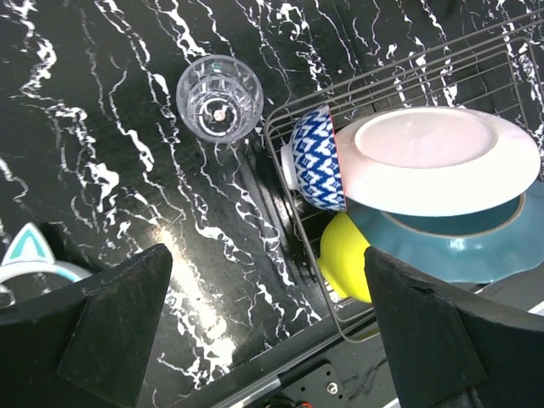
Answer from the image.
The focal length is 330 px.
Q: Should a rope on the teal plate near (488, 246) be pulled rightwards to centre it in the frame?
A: no
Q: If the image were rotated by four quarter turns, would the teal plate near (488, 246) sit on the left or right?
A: right
